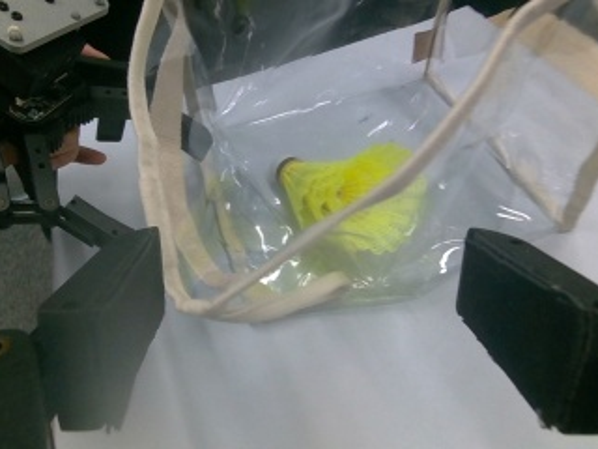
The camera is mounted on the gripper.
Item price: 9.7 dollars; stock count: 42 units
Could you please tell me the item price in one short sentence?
The item price is 9.7 dollars.
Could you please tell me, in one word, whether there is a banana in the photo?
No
Tell me how far into the scene the bag at pixel 159,188 sits, measured from the camera. In centimetres, please.
17.5 cm.
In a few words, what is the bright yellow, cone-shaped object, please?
A badminton shuttlecock
Could you work out the distance between the bag at pixel 159,188 and the spot at pixel 468,62 (centimetres)?
37.7 cm.
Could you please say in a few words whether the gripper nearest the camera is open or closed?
It is open
